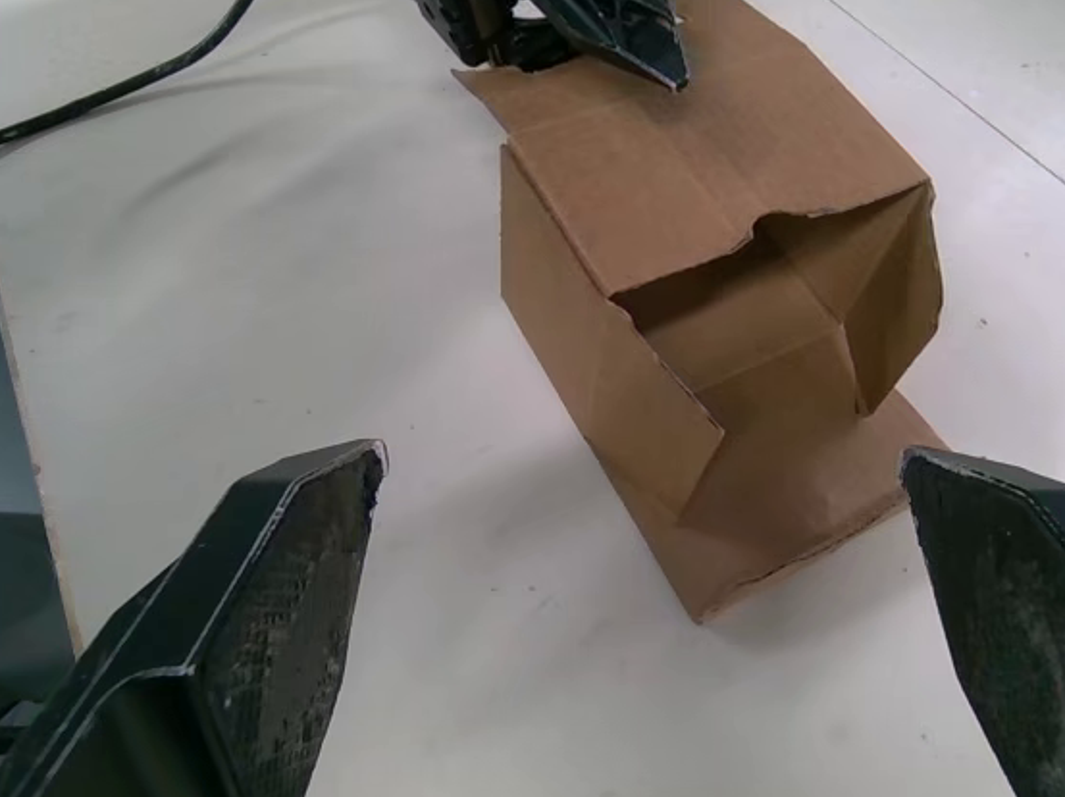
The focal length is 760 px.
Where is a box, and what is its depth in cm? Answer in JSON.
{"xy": [777, 322], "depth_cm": 25.4}
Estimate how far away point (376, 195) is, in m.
0.28
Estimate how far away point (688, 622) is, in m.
0.20
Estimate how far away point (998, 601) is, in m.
0.08
